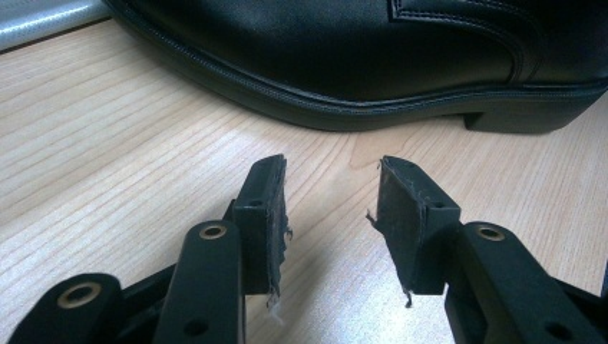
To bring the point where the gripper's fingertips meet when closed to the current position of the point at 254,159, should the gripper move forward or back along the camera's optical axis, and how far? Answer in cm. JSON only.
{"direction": "forward", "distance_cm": 2.9}

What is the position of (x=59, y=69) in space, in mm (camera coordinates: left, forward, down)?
(115, 145, -48)

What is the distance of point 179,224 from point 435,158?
5.11 inches

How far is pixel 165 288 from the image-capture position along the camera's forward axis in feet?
0.22

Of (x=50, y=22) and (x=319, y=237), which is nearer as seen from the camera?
(x=319, y=237)

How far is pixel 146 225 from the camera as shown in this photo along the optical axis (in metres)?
0.12

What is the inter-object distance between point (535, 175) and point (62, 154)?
0.772 ft

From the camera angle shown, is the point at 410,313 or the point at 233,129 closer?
the point at 410,313

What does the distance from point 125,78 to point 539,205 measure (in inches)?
8.75

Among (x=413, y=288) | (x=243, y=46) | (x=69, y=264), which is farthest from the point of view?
(x=243, y=46)

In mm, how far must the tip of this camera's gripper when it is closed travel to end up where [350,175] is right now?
38

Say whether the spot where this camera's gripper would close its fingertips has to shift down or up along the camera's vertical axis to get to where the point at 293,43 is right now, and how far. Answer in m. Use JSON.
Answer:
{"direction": "up", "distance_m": 0.060}

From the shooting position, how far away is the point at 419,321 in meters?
0.12

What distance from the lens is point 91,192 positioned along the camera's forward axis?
0.12m

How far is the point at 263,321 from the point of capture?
108mm

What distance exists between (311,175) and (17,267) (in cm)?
11.1

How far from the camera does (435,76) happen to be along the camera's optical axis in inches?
5.58

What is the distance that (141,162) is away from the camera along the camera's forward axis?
0.13 m

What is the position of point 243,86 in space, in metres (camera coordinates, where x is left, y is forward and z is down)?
(0.026, 0.138, -0.038)

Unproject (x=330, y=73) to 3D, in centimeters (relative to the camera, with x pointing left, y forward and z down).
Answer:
(-1.2, 13.6, -4.3)

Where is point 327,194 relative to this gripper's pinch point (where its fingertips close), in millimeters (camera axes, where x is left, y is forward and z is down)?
(-1, 28, 4)

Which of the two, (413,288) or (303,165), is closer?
(413,288)

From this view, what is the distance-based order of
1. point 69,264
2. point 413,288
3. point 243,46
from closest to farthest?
point 413,288
point 69,264
point 243,46

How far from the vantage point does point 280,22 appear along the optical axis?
12.6 centimetres

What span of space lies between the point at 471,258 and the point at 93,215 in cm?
12.3

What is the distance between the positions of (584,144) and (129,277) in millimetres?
265

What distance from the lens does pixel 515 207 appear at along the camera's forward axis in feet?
0.52
